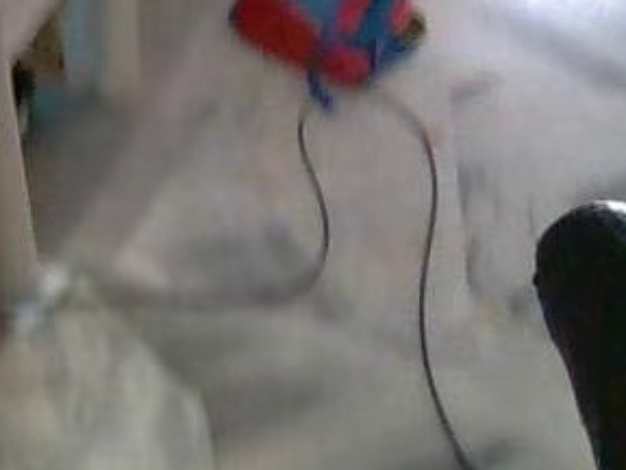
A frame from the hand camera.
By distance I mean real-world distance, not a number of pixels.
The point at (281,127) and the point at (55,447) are 52.5 cm apart.
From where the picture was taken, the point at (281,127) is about 117.1 cm away.
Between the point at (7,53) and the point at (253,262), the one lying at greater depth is the point at (253,262).
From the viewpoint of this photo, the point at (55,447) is 83.5 cm away.
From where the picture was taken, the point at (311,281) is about 100.2 cm away.
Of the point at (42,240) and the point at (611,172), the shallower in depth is the point at (42,240).
